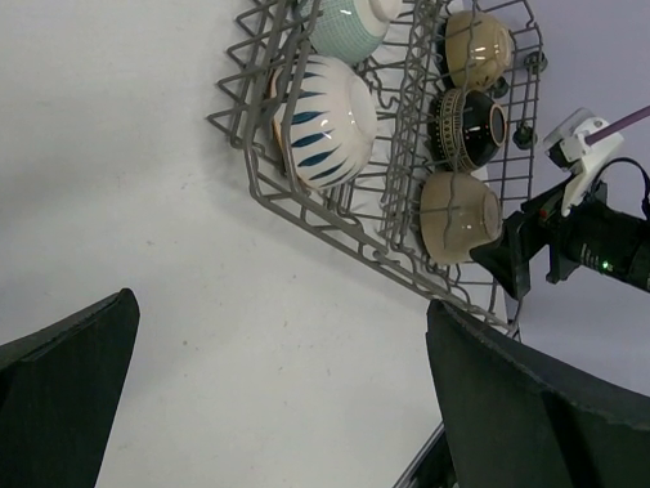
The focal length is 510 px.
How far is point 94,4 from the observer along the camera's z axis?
0.30m

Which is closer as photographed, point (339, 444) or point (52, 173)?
point (52, 173)

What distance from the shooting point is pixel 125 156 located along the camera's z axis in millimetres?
316

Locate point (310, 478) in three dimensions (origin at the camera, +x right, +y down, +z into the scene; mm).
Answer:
(-13, 214, 455)

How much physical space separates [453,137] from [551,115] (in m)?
0.23

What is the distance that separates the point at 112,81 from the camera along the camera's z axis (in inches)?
12.21

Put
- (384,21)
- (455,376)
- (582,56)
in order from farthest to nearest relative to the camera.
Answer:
(582,56) → (384,21) → (455,376)

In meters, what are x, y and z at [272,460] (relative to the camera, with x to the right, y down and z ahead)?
(-0.044, 0.181, 0.416)

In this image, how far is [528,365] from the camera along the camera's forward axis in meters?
0.10

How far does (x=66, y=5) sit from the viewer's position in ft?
0.94

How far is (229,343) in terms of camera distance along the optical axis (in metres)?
0.38

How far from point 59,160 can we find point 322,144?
0.18m

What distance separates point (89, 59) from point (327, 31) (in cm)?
21.2

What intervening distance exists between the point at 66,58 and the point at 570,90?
0.68m

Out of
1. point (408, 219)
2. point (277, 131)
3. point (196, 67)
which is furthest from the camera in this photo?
point (408, 219)

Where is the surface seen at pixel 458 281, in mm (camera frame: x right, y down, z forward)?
(179, 50, 685)

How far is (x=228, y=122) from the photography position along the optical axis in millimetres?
383

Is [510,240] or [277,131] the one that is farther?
[510,240]

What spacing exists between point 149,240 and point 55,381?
241 millimetres

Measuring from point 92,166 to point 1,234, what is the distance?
0.07 meters

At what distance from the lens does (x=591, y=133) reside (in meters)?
0.42

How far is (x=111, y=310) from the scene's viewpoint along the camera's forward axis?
0.415 feet

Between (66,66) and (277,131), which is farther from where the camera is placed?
(277,131)
